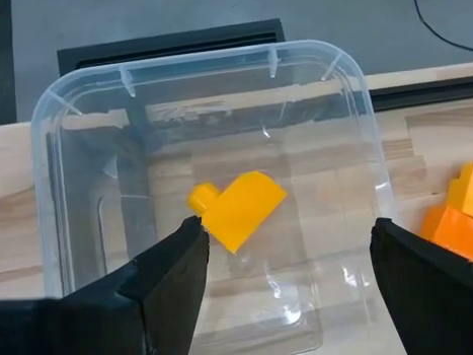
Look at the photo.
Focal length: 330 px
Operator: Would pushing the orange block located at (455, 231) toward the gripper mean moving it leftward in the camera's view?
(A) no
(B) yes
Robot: B
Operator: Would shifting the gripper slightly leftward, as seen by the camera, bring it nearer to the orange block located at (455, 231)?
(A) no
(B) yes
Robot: A
